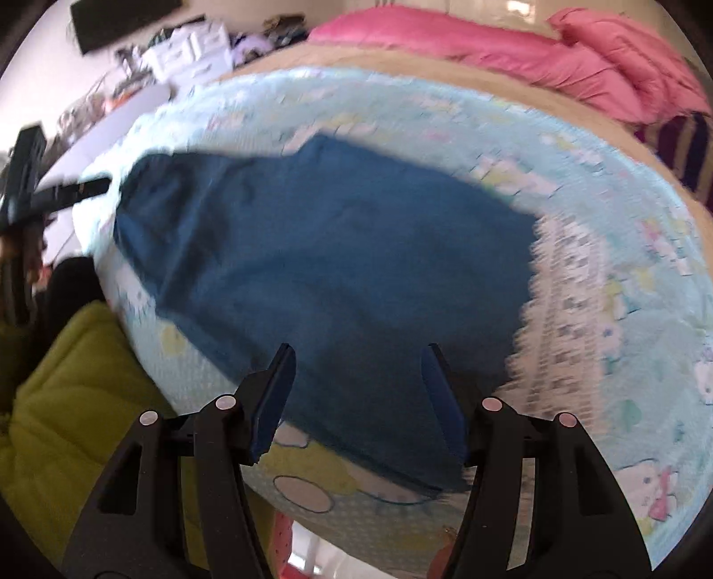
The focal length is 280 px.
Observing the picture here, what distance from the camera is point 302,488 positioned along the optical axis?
0.12m

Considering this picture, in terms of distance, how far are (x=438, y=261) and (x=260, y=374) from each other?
12.7 centimetres

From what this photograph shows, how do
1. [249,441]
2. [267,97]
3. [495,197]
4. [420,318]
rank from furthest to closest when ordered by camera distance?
[267,97] > [495,197] > [420,318] > [249,441]

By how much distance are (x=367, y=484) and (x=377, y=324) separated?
90mm

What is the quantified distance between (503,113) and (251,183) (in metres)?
0.38

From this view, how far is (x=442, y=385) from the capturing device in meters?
0.09

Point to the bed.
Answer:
[624,289]

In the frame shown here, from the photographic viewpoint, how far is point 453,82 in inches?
16.70

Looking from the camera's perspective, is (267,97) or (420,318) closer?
(420,318)

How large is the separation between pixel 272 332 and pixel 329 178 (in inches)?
5.46

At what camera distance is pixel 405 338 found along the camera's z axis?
0.15m

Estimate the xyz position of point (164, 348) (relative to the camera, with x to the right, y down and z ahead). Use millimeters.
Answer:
(-151, 51, 175)

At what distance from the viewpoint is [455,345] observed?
5.57 inches

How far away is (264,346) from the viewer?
15.2 centimetres

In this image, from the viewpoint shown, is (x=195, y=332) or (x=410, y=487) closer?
(x=410, y=487)

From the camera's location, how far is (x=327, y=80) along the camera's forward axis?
47.1cm

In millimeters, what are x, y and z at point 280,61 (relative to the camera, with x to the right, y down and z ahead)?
(-274, -816, 733)

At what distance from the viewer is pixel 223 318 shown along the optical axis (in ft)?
0.54
